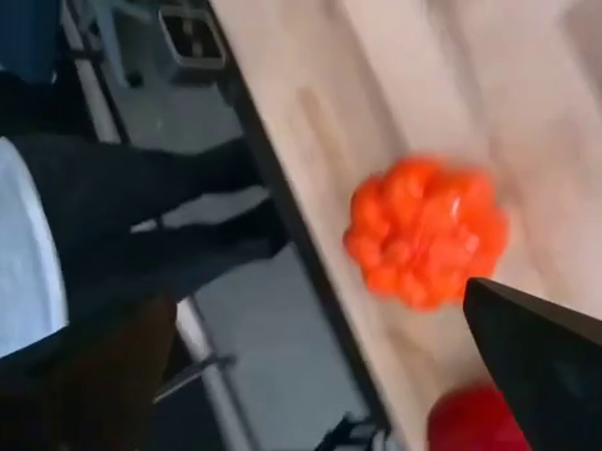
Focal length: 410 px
[request] How far from the camera would you say the pumpkin is?
[reply] around 18.9 cm
[request] State whether the pumpkin appears left or right of the gripper.
[reply] right
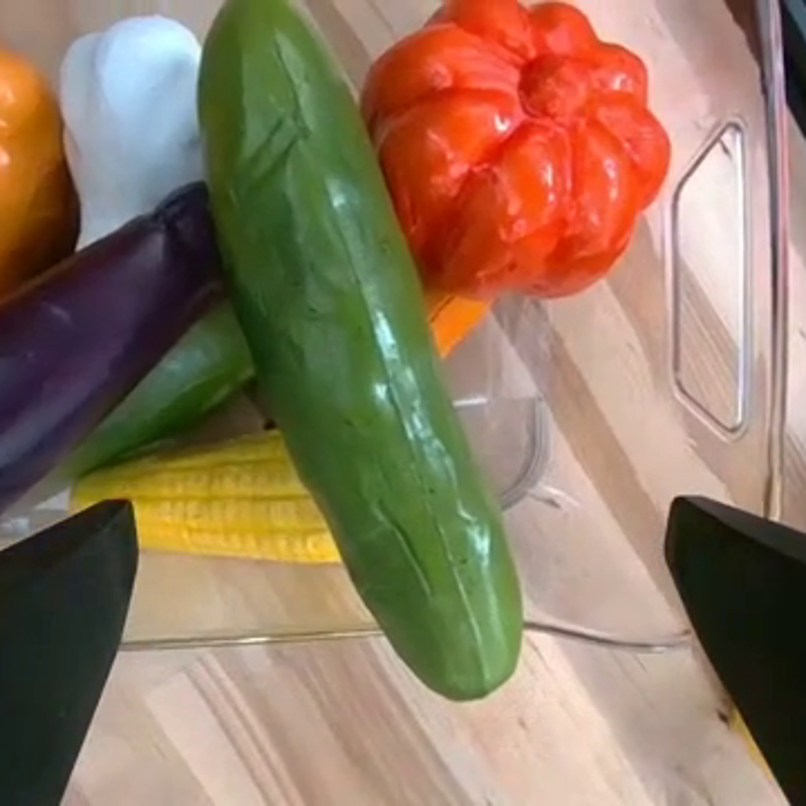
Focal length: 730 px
[request] How far from the camera would you say the cucumber is?
[reply] around 15.2 cm
[request] State whether the orange pumpkin appears left or right of the gripper.
[reply] right
